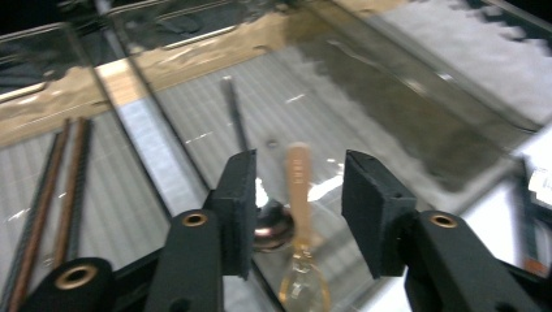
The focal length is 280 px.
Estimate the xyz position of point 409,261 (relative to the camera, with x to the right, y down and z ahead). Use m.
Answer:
(0.034, 0.027, 0.070)

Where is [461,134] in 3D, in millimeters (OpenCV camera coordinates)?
(128, -14, 192)

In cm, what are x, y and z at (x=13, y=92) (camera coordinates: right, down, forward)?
(-20.0, -4.8, 21.5)

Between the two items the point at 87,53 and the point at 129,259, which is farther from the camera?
the point at 87,53

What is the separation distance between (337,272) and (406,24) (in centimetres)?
32.2

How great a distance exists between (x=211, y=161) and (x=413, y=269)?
18.6 centimetres

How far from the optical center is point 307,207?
0.697ft

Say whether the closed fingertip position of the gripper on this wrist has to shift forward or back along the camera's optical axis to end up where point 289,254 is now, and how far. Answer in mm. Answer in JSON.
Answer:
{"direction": "forward", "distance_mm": 77}

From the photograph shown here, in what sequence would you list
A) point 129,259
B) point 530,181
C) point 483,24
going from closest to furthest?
point 129,259 < point 530,181 < point 483,24

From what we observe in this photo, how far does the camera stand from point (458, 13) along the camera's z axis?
0.995 feet

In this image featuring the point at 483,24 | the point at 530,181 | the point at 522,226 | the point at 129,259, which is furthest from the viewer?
the point at 483,24

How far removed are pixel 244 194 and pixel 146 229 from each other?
15.0cm

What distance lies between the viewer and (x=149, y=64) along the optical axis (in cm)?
26.4

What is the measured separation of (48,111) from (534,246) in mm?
392

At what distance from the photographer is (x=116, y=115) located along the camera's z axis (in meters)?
0.248

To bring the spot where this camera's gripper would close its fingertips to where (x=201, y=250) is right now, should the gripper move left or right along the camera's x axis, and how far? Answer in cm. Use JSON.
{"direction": "left", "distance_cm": 2.6}

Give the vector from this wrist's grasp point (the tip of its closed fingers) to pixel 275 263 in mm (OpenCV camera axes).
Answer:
(-10, 64, 72)

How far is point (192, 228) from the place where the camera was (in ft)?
0.214

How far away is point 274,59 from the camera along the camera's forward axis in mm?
314

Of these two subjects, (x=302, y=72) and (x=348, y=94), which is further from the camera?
(x=302, y=72)

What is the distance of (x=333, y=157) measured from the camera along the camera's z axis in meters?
0.242

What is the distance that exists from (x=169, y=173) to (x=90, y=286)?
17.7 centimetres

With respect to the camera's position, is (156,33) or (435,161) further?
(156,33)

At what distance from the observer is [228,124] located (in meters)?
0.255

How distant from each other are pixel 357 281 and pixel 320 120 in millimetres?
142

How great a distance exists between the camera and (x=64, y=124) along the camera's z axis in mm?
239

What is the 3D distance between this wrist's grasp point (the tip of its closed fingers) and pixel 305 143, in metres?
0.139
